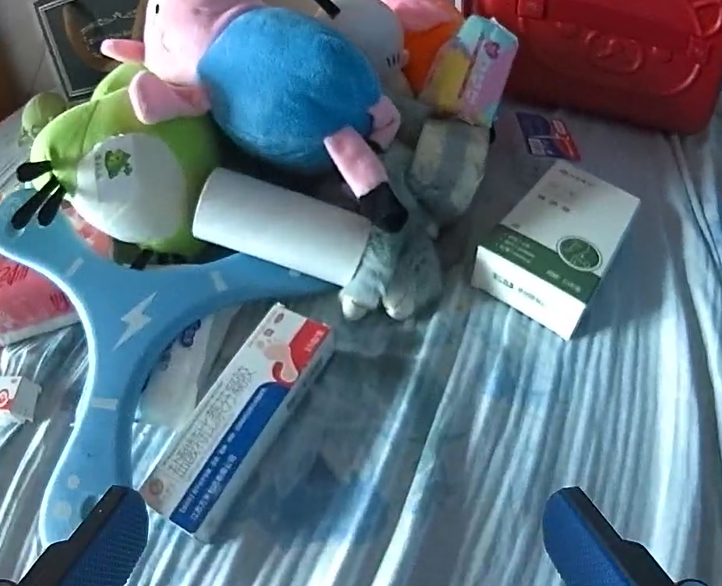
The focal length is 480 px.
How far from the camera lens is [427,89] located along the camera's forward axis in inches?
13.00

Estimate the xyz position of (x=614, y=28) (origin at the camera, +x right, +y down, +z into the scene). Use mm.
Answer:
(249, -270, 376)

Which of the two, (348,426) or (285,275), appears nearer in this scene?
(348,426)

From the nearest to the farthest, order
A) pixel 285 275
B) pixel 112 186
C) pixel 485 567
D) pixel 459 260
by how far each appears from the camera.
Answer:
1. pixel 485 567
2. pixel 112 186
3. pixel 285 275
4. pixel 459 260

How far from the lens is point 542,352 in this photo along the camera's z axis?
0.274 meters

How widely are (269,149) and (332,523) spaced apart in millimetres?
204

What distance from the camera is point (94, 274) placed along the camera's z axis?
264 mm

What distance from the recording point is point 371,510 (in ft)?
0.710

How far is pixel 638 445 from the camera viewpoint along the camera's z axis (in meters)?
0.229

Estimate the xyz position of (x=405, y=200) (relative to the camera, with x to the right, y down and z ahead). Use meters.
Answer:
(0.026, -0.055, 0.280)

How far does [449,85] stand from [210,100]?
0.162 metres

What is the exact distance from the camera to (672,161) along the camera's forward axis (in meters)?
0.413

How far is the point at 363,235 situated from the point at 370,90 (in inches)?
3.41

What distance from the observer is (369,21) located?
32.4 cm

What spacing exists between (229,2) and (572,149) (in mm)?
291

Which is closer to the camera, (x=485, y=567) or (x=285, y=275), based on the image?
(x=485, y=567)

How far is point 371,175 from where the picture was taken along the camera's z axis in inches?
10.29
